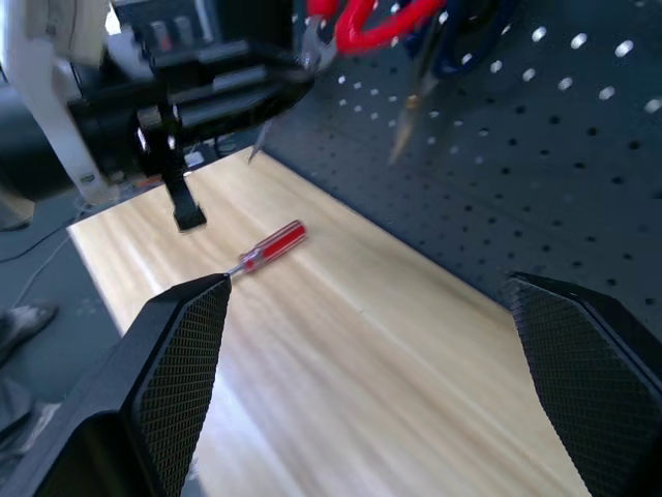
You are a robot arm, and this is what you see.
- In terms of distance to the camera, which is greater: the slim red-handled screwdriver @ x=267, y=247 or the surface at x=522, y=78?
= slim red-handled screwdriver @ x=267, y=247
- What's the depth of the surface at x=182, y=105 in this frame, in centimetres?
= 17.4
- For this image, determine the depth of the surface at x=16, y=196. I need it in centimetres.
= 16.6
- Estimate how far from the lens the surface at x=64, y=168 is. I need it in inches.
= 6.2
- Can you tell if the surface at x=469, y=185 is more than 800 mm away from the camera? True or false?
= false
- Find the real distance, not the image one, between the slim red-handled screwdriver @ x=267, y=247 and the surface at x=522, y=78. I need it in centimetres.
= 29.2
